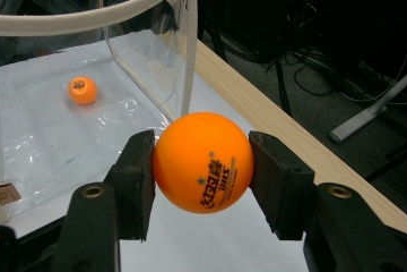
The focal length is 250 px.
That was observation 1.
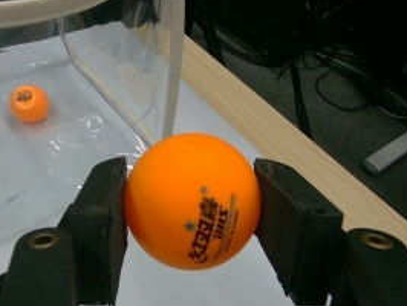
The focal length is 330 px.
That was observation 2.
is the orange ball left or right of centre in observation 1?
left
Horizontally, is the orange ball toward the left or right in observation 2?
left
